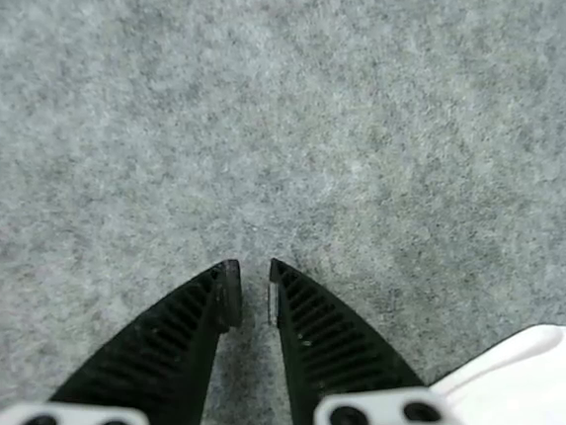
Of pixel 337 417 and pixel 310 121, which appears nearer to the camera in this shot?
pixel 337 417

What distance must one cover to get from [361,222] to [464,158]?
1.59 inches

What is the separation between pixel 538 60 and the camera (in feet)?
0.50

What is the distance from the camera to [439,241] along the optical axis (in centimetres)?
14.8

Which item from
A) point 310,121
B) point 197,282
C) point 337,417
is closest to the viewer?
point 337,417

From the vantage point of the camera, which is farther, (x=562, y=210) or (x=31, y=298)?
(x=562, y=210)

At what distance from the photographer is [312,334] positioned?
0.324 feet

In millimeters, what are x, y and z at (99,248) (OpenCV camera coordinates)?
(-53, 11, 129)

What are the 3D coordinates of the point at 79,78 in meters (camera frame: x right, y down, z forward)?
(-0.058, -0.038, 0.125)

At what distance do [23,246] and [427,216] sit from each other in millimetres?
122

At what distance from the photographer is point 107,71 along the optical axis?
0.416 ft

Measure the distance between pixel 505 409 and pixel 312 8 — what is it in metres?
0.14

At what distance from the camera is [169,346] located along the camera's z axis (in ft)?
0.30

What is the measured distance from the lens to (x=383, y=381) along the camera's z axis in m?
0.09

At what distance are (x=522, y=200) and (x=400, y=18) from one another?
2.81 inches

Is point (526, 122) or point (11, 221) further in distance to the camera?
point (526, 122)

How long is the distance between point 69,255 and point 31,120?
0.04 meters

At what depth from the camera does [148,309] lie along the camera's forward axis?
104 mm

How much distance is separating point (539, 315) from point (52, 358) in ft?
0.51

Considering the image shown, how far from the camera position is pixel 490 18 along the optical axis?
148mm

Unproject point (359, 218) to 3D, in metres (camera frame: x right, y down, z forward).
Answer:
(0.024, 0.002, 0.143)

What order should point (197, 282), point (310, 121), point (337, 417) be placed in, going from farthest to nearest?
point (310, 121), point (197, 282), point (337, 417)

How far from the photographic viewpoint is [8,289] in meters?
0.12
